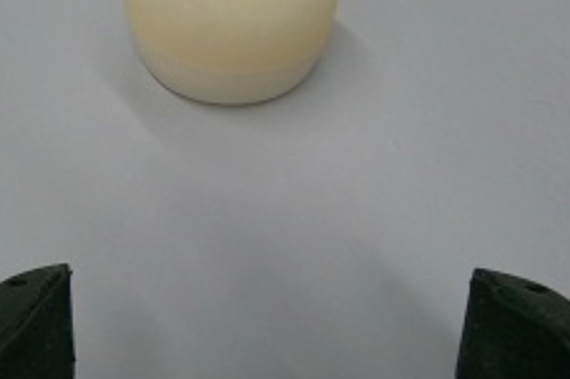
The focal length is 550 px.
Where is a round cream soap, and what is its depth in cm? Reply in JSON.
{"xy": [229, 11], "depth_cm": 15.1}
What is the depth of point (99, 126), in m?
0.17
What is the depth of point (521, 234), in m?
0.16
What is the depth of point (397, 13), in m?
0.20
